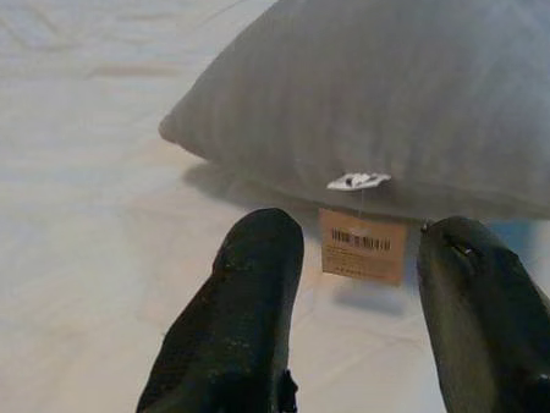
Measured across, the small tan barcode tag comes to 4 centimeters.
